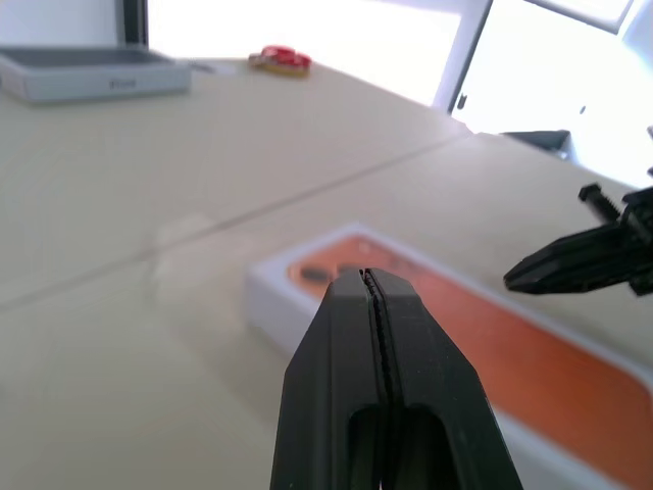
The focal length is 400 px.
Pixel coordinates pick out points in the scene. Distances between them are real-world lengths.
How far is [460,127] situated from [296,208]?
44.3 cm

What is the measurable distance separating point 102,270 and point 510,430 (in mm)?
195

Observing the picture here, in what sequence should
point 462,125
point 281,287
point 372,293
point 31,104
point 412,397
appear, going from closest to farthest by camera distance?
point 412,397 < point 372,293 < point 281,287 < point 31,104 < point 462,125

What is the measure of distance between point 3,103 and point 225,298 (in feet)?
1.091

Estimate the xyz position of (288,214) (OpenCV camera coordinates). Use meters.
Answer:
(-0.028, -0.023, 0.286)

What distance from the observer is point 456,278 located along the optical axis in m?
0.219

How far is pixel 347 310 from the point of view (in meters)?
0.073

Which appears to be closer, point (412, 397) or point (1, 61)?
point (412, 397)

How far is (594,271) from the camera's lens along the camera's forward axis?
0.713ft

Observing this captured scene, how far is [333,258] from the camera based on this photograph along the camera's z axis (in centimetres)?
20.9

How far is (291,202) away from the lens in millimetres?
300

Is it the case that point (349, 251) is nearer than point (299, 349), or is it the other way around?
point (299, 349)

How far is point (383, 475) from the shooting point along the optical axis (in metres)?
0.061

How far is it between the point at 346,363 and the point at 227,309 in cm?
14.5

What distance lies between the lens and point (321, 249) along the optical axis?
21.4 cm

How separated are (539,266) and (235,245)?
179mm

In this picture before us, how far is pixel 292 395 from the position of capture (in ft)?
0.206

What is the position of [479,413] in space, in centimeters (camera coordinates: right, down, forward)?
(2.2, 2.5, 5.9)

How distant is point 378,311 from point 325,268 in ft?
0.416

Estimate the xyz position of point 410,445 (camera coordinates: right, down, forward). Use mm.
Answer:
(12, 30, 60)

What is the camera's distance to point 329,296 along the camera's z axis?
0.079 metres

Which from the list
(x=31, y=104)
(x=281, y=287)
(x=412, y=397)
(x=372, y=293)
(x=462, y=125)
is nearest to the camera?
(x=412, y=397)

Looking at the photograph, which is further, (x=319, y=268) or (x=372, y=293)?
(x=319, y=268)
